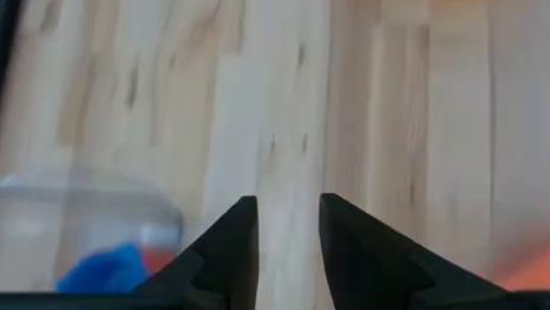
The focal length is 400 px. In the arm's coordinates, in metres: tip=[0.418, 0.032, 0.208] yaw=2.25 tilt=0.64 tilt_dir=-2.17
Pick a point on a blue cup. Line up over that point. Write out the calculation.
Blue cup: at (103, 270)
Spot straight below the gripper: (323, 237)
Gap right in the picture: about -0.152 m
Gap up in the picture: about -0.024 m
Picture right, in the arm's axes = (cos(yaw), sin(yaw)) = (cos(2.25), sin(2.25)) = (-0.628, 0.778)
Picture up, in the arm's axes = (-sin(yaw), cos(yaw)) = (-0.778, -0.628)
Move = gap right * picture right + gap up * picture up = -0.152 * (-0.628, 0.778) + (-0.024) * (-0.778, -0.628) = (0.114, -0.103) m
Goal = tip + move = (0.418, 0.032) + (0.114, -0.103) = (0.532, -0.071) m
Length of the move = sqrt(0.114^2 + (-0.103)^2) = 0.154 m
Already lined up (within 0.02 m)? 0.154 >= 0.02, so no
